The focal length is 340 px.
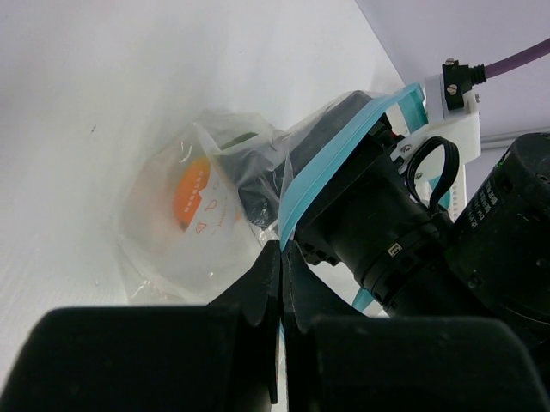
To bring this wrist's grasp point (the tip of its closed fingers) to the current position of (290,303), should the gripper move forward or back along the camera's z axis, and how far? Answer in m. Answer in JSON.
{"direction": "back", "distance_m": 0.069}

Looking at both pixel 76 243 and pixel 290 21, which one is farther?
pixel 290 21

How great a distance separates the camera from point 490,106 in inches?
29.22

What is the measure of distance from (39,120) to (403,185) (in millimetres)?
245

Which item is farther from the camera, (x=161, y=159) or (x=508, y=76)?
(x=508, y=76)

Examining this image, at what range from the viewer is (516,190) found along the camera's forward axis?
0.112 m

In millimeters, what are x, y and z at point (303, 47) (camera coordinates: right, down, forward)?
(33, -214, 449)

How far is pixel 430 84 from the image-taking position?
19.9 cm

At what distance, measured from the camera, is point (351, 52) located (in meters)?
0.542

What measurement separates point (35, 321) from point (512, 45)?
78.0 cm

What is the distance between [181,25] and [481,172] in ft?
2.625

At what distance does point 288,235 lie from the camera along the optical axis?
140 mm

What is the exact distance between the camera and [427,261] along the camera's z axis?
0.159 m

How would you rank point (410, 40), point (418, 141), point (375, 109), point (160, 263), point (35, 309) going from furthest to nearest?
point (410, 40)
point (160, 263)
point (35, 309)
point (418, 141)
point (375, 109)

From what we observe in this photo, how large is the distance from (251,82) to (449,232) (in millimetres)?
291

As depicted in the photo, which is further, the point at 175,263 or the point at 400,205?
the point at 175,263

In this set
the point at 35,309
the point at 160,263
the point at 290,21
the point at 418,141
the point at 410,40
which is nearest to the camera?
the point at 418,141

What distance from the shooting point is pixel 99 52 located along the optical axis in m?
0.257

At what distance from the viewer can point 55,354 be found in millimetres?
32

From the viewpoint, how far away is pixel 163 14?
29.9 cm

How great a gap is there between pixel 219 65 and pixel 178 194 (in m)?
0.143

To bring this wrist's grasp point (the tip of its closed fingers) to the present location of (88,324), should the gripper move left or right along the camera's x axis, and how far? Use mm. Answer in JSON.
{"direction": "left", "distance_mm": 20}

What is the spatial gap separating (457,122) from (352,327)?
0.191 meters

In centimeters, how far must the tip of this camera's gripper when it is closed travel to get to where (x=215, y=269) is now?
19.6

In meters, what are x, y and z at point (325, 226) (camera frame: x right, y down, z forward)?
(0.027, 0.011, 0.195)

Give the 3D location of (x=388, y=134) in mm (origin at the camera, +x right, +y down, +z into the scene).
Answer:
(60, -40, 183)

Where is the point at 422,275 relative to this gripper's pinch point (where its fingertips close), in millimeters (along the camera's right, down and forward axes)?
(66, 13, 7)
